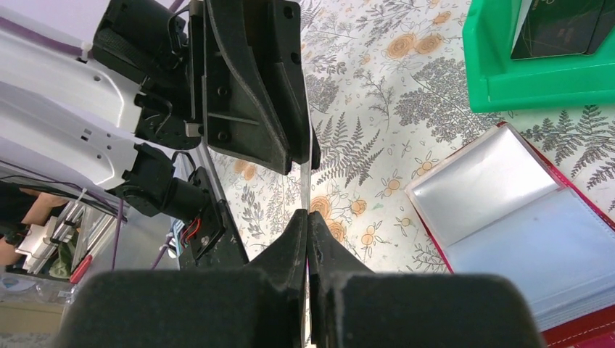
Which side of the fingers is the black VIP card at (560, 22) on, and how far over? I need it in inches. Answer: 8.5 inches to the right.
How far forward is the black VIP card at (560, 22), measured from the fingertips along where the gripper points? I need it in inches. Answer: About 7.6 inches.
